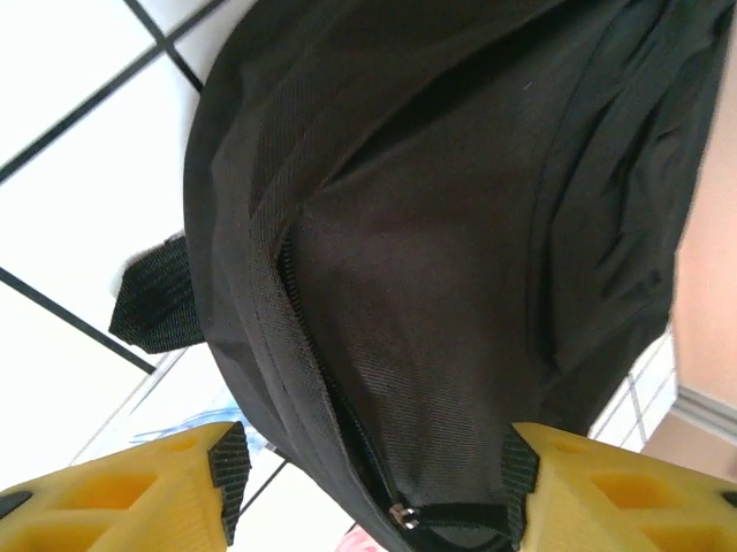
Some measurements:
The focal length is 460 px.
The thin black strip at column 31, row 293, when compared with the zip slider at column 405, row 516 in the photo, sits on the left.
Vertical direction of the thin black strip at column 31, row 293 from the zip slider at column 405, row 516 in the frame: up
